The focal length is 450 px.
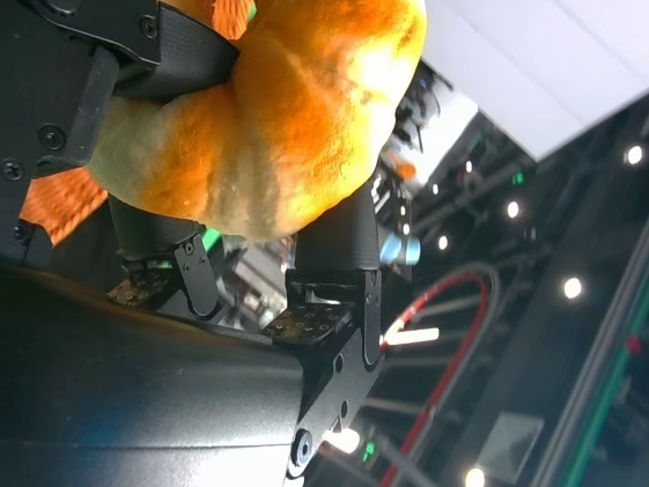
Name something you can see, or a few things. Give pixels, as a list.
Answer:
- bread [279,110]

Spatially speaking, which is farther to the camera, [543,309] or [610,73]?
[543,309]

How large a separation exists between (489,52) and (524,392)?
93.47 inches

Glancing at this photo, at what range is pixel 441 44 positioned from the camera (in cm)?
255.9

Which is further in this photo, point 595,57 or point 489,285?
point 489,285

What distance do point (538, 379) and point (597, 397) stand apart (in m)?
0.58

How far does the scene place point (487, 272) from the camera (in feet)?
15.57

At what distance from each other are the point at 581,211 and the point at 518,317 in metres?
1.16

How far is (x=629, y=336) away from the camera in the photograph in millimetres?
2770

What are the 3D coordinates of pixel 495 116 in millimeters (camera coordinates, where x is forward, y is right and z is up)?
(2644, 1011, 754)

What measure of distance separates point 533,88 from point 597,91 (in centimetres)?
30.7

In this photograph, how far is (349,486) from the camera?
3760mm

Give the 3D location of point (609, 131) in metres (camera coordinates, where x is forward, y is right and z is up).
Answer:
(4.415, 2.814, 1.112)

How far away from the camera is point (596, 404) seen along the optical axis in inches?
105.69

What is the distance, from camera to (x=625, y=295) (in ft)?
9.48

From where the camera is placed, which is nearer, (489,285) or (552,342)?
(552,342)

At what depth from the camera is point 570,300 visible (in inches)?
138.10

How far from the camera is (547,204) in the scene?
4.61 m
